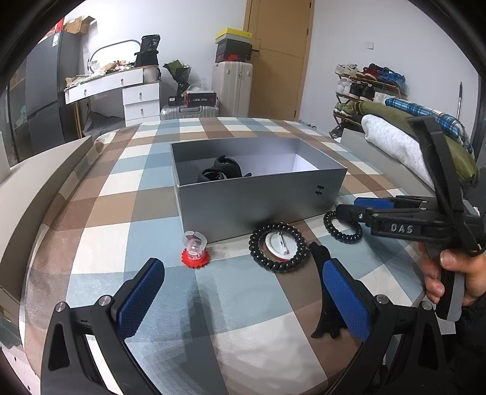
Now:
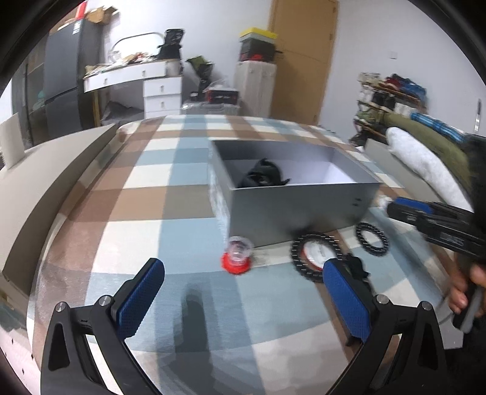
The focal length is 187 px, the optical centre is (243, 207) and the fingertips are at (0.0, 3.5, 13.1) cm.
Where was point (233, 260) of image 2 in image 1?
[190, 254]
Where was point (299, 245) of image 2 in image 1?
[259, 237]
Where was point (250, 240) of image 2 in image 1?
[202, 234]
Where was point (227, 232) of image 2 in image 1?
[183, 228]
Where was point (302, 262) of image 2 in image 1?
[261, 254]
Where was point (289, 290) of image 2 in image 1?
[249, 282]
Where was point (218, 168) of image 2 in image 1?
[175, 169]
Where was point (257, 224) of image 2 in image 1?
[211, 219]
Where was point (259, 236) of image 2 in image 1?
[216, 230]
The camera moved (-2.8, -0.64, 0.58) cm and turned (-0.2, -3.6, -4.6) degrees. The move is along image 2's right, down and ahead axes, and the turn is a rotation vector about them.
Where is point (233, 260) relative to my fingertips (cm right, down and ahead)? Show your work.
Same point in image 1: (190, 254)
Lens distortion: small
With the camera's turn undone = (190, 254) rotated by (0.2, 3.6, 4.6) degrees = (199, 249)
Shift in x = 199 - 233 = -34 px
Pixels from centre = 199 - 243 = -44 px
Depth = (focal length * move right - pixels from centre * move ahead) / shift = (187 * (-2.8) - (-44) * 0.58) / (-34) = (-523.6 - (-25.52)) / (-34) = -498.08 / (-34) = 14.6 cm
Right of the camera = (x - centre x) * depth / focal length = (233 - 243) * 14.6 / 187 = -0.8 cm
Down from the camera = (y - centre y) * depth / focal length = (260 - 207) * 14.6 / 187 = 4.1 cm
From the fingertips = (right, down, depth) - fingertips = (-0.8, 4.1, 14.6) - (0.0, 3.5, 13.1) = (-0.8, 0.6, 1.5) cm
Between the fingers? maybe
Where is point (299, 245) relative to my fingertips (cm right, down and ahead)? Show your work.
Same point in image 1: (259, 237)
Lens distortion: small
With the camera's turn undone = (259, 237) rotated by (0.2, 3.6, 4.6) degrees = (268, 238)
Shift in x = 268 - 299 = -31 px
Pixels from centre = 268 - 243 = 25 px
Depth = (focal length * move right - pixels from centre * move ahead) / shift = (187 * (-2.8) - 25 * 0.58) / (-31) = (-523.6 - 14.5) / (-31) = -538.1 / (-31) = 17.4 cm
Right of the camera: about 5.5 cm
Down from the camera: about 3.7 cm
From the fingertips = (right, down, depth) - fingertips = (5.5, 3.7, 17.4) - (0.0, 3.5, 13.1) = (5.5, 0.2, 4.3) cm
Between the fingers? no
